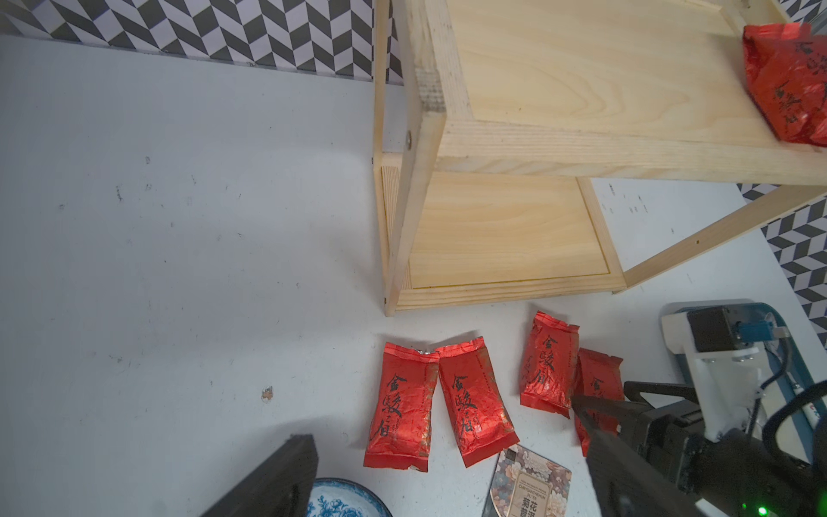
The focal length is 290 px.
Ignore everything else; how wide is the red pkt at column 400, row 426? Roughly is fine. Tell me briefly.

Roughly 5cm.

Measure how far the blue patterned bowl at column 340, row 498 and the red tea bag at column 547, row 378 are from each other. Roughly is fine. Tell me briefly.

Roughly 21cm.

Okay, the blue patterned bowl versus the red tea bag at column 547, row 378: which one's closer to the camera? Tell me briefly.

the blue patterned bowl

